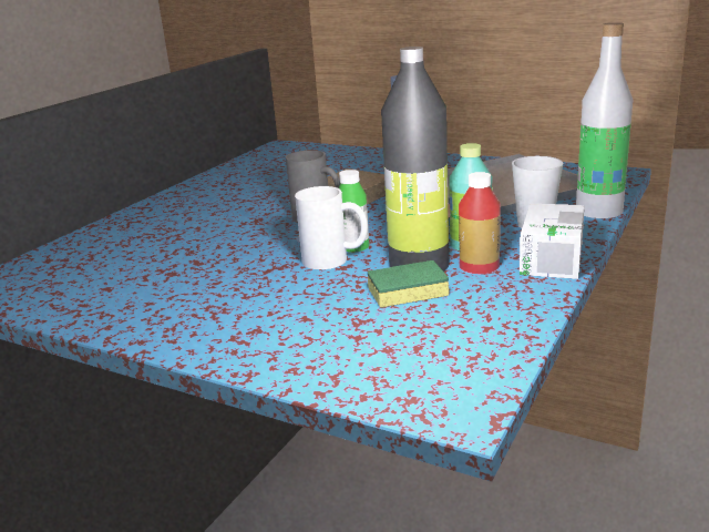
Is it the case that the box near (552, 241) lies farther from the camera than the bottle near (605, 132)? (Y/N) N
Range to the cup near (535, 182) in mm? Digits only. 1125
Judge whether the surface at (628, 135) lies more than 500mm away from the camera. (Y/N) Y
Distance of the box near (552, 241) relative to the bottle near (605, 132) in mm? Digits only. 261
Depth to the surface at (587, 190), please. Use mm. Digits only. 1191
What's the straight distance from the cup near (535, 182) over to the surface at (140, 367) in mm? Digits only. 642
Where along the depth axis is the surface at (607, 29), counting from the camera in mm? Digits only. 1101
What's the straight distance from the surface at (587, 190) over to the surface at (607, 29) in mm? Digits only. 250
